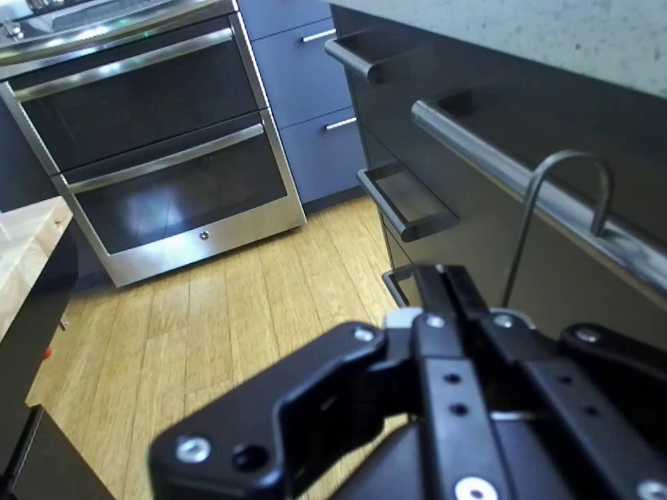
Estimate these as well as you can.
Prompt: Which is the more distant of the wooden table at (16,264) and point (558,334)? Answer in a sentence.
Response: Of the pair the wooden table at (16,264) and point (558,334), the one farther out is the wooden table at (16,264).

Prompt: depth from camera for point (1,60)
Answer in a sentence.
Response: Measured from the camera, point (1,60) is 145.2 centimetres away.

Prompt: Camera distance of the oven at (176,139)? Answer in a sentence.
Response: The oven at (176,139) appears at a camera distance of 165.1 centimetres.

Prompt: What's the depth of point (217,342) in this frame? Answer in a sentence.
Response: Point (217,342) is at a depth of 145.6 centimetres.

Prompt: How far off is point (519,464) from whoever took this picture? Answer in a sentence.
Response: From where the picture was taken, point (519,464) is about 8.4 centimetres away.

